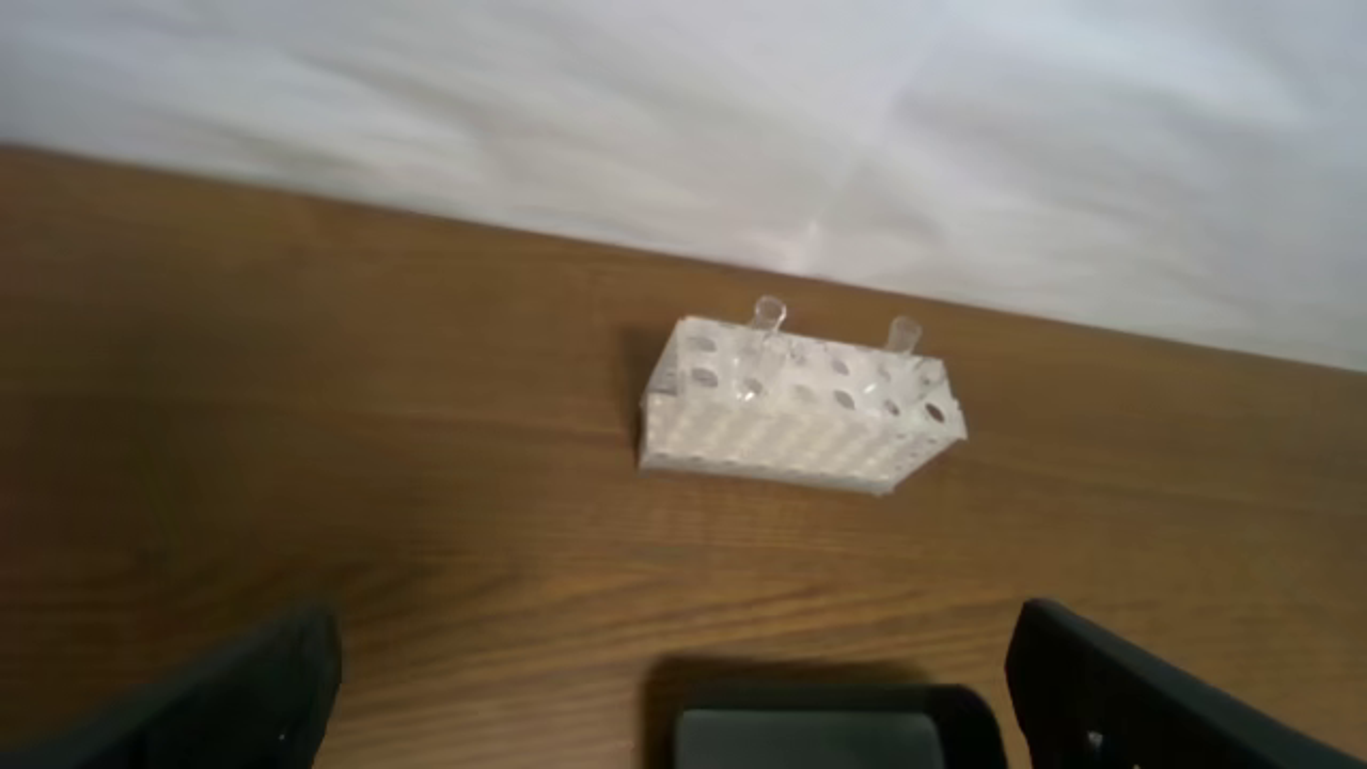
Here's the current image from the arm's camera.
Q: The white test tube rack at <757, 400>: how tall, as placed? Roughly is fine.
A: 4in.
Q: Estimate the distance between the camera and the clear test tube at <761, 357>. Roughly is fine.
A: 16in.
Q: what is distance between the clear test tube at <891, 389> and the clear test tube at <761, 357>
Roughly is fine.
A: 3in.
